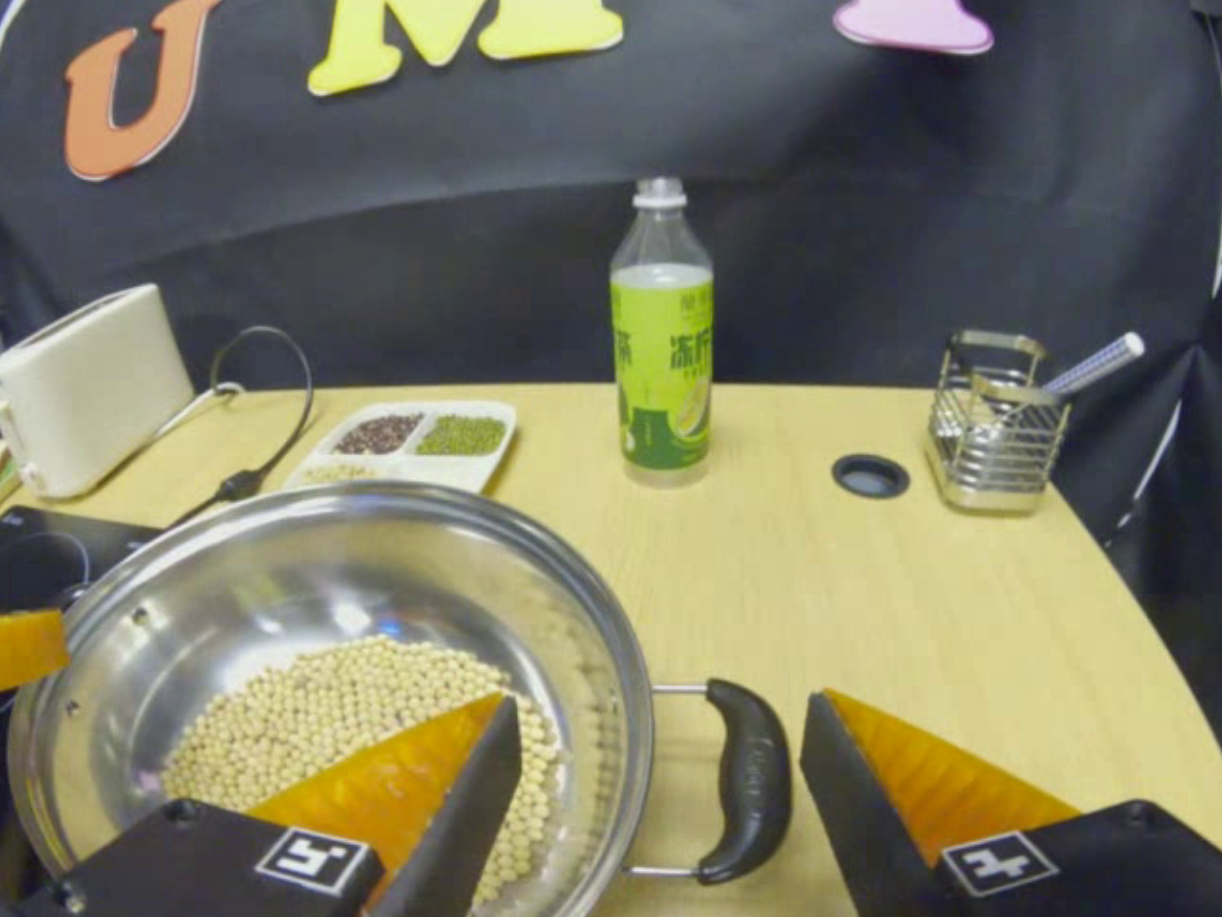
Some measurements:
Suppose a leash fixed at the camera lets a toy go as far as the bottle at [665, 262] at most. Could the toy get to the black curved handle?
yes
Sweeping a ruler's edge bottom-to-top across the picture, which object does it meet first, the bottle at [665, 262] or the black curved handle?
the black curved handle
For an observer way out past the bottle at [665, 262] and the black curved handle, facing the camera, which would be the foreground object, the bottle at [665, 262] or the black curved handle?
the bottle
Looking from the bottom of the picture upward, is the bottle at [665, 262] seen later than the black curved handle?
yes
